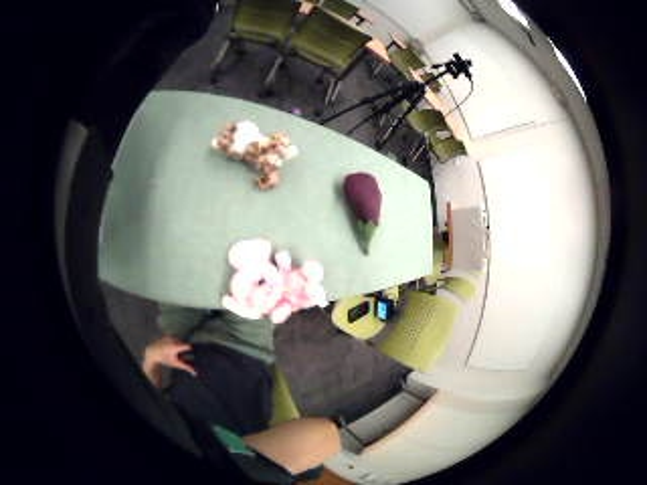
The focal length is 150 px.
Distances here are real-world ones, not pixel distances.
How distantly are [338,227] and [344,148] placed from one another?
226 millimetres

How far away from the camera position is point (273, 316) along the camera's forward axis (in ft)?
0.731

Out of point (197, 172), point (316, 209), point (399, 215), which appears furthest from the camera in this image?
point (399, 215)

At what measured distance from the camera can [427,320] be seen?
2.528 ft

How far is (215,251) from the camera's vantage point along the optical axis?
0.227 meters

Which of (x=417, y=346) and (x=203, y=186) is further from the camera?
(x=417, y=346)

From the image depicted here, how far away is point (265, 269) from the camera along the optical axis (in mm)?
237

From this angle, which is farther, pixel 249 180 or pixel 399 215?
pixel 399 215

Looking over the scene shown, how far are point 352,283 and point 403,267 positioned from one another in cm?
24.0

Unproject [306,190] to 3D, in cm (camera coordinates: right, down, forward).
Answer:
(-4.9, -9.4, 32.8)

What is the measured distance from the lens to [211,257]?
0.222 m

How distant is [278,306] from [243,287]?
65 millimetres

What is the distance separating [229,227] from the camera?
24.2 cm

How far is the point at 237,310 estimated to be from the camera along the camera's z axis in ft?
0.720

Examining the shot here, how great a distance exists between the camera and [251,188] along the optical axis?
265 millimetres

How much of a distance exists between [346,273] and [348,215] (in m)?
0.149

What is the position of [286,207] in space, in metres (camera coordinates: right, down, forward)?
(-0.086, -0.054, 0.302)

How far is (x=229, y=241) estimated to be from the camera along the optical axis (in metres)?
0.241

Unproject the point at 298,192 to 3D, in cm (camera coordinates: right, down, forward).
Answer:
(-6.5, -8.7, 31.8)

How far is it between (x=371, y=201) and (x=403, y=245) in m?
0.276

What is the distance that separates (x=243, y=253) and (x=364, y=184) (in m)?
0.287

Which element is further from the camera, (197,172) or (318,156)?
(318,156)

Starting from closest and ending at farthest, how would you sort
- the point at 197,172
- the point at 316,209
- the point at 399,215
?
the point at 197,172 → the point at 316,209 → the point at 399,215
